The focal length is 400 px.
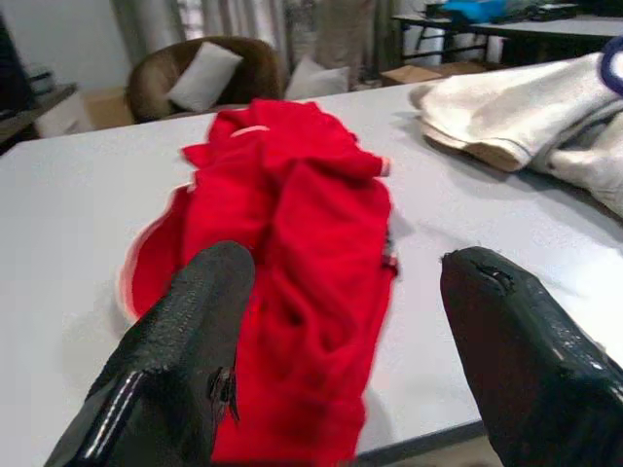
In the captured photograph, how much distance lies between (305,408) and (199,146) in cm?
45.8

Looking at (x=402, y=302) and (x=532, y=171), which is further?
(x=532, y=171)

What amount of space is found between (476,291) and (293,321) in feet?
0.467

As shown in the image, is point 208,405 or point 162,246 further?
point 162,246

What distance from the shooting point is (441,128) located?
49.1 cm

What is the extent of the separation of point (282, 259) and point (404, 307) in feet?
0.281

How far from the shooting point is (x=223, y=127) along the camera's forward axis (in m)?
0.552

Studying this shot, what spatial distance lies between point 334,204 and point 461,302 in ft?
0.675

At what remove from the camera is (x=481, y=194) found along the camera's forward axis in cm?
38.3

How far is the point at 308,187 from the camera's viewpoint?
0.290m

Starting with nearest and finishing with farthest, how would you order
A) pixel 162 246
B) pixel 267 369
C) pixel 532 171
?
pixel 267 369
pixel 162 246
pixel 532 171

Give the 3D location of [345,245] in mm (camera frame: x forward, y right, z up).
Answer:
(269, 20, -8)

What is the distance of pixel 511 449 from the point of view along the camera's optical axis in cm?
7.0

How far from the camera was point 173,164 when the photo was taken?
20.97 inches

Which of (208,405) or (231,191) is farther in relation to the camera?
(231,191)

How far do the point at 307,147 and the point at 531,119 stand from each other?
0.228 m

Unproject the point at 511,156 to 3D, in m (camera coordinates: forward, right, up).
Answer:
(0.383, 0.191, 0.075)

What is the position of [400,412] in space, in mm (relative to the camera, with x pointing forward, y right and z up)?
(195, 42, -88)

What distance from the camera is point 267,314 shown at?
0.216 m

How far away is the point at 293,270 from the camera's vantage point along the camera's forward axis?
0.229 meters

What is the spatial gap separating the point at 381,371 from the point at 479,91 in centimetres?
41.5

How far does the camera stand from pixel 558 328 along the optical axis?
0.208 feet

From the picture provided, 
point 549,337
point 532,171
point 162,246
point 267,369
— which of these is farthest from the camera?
point 532,171
